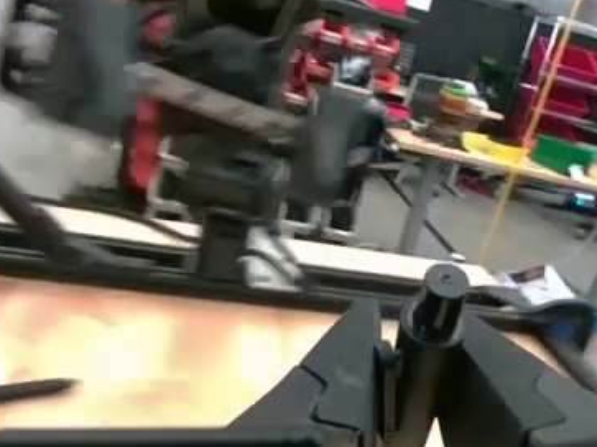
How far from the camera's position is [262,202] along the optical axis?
50.7 cm

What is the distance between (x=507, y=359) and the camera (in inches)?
2.88

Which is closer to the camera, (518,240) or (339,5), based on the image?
(339,5)

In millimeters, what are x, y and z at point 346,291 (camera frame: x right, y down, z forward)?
(53, 74, 573)

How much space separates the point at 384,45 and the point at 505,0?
3.45m

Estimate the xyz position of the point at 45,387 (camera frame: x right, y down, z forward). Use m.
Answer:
(-0.172, 0.112, 0.379)

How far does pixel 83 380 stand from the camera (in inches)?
15.64

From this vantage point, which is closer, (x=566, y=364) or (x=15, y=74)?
(x=15, y=74)

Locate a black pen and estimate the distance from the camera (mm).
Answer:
(418, 362), 84 mm

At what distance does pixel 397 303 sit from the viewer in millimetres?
568

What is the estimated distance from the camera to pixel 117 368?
0.42 meters

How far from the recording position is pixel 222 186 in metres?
0.49

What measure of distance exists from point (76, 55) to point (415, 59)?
476.9 cm

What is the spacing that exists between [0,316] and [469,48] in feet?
15.88

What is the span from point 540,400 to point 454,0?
16.719ft

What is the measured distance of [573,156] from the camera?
7.453 feet

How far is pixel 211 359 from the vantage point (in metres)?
0.45

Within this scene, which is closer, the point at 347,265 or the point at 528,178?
the point at 347,265
